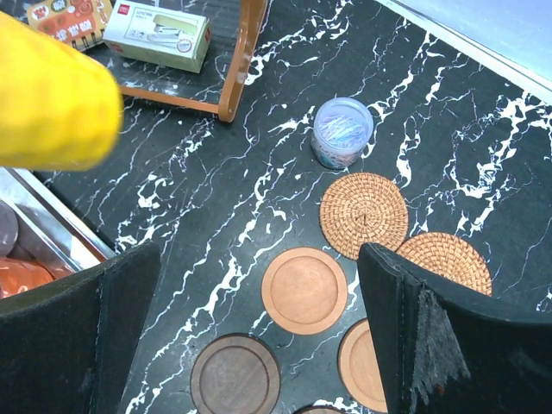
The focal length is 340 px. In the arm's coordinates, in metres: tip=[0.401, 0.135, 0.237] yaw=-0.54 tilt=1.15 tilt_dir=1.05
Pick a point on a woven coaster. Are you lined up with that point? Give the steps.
Woven coaster: pixel (363, 207)
Going straight down, the gripper lands at: (271, 281)
Offset right in the image ≈ 0.100 m
Offset up in the image ≈ 0.078 m
Image right, in the arm's axes = (cos(yaw), sin(yaw)) = (cos(-0.54), sin(-0.54)) = (0.858, -0.514)
Image up, in the arm's axes = (-sin(yaw), cos(yaw)) = (0.514, 0.858)
Move = offset right × image right + offset up × image up = 0.100 × (0.858, -0.514) + 0.078 × (0.514, 0.858) = (0.126, 0.016) m
New position = tip + move = (0.401, 0.135) + (0.126, 0.016) = (0.527, 0.151) m
Distance to move = √(0.126² + 0.016²) = 0.127 m
Lined up (within 0.02 m)? 0.127 ≥ 0.02, so no
